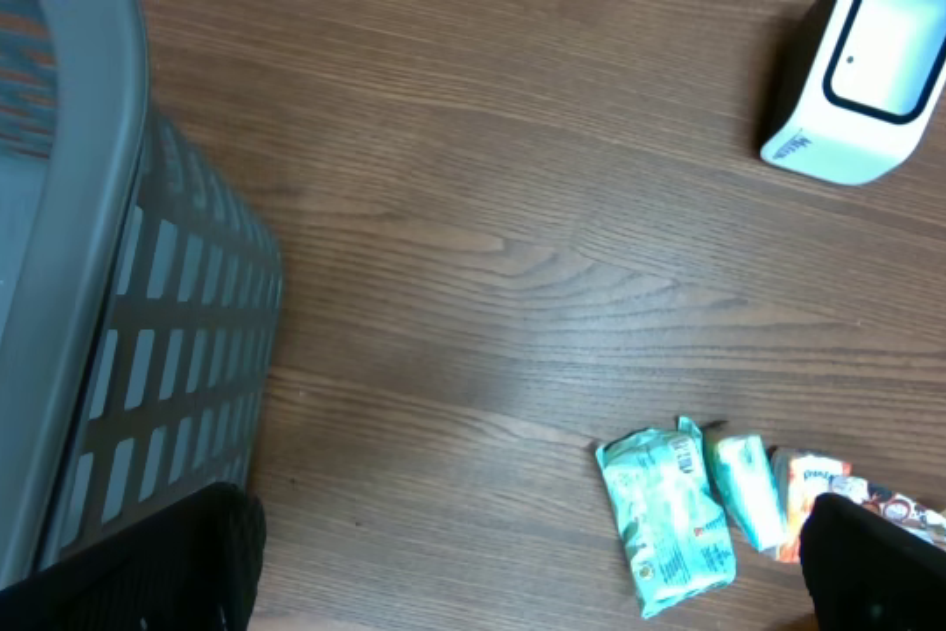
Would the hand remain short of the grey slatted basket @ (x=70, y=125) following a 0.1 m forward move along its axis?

no

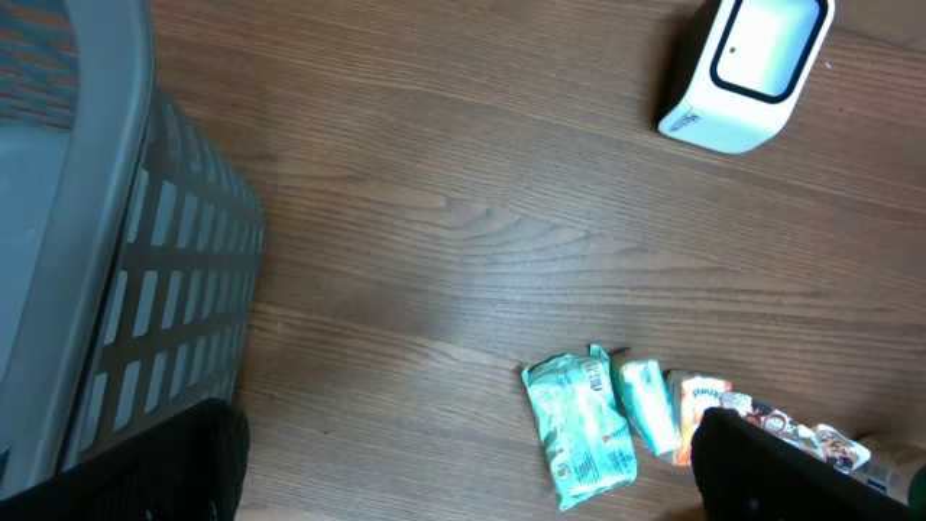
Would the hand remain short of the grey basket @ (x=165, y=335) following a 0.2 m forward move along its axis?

no

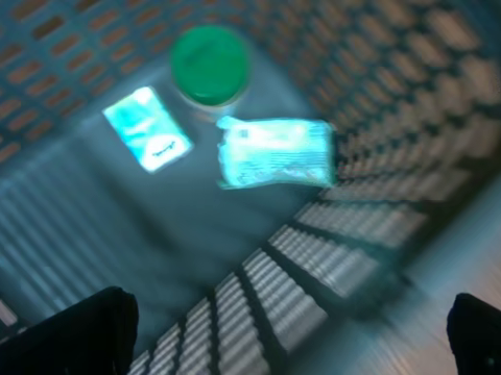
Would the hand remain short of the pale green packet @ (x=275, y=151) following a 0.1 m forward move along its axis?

yes

